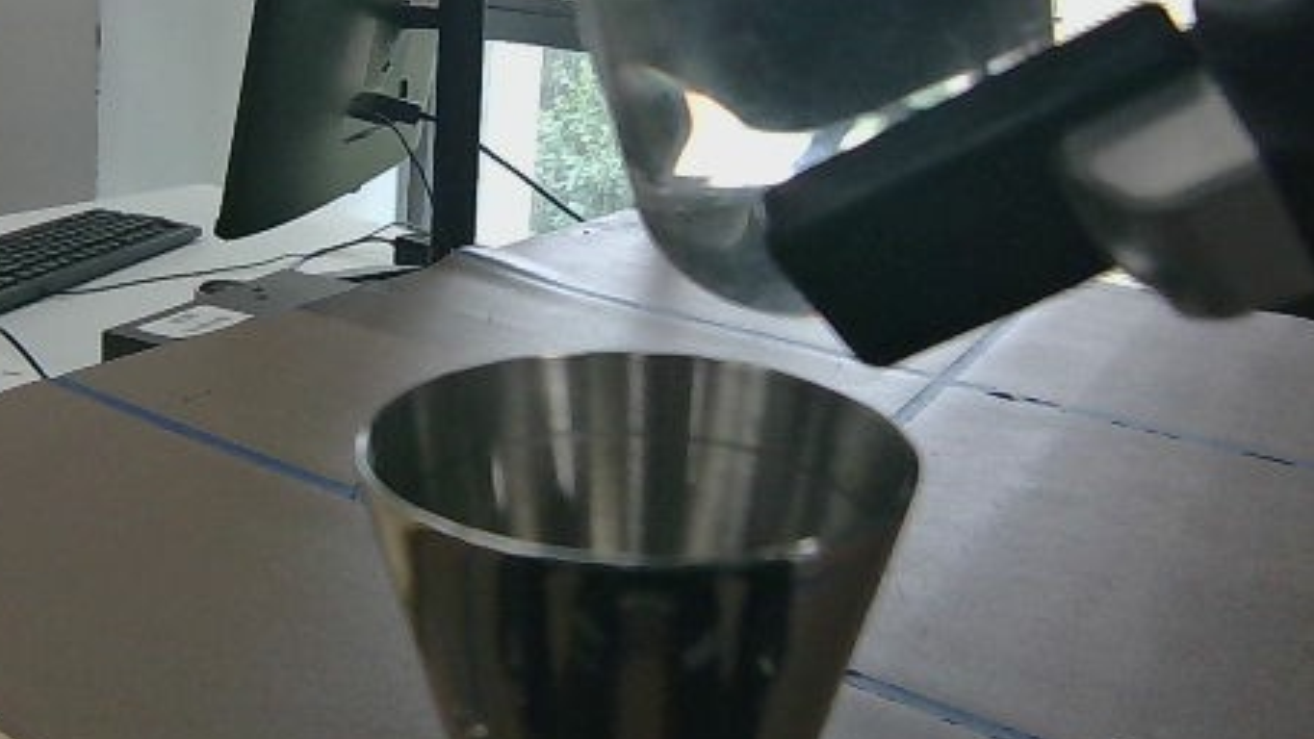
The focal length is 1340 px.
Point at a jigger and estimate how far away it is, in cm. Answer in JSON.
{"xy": [668, 593], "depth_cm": 9.6}
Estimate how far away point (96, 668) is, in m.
0.485
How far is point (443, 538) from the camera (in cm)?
10.2
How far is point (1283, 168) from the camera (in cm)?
9.5
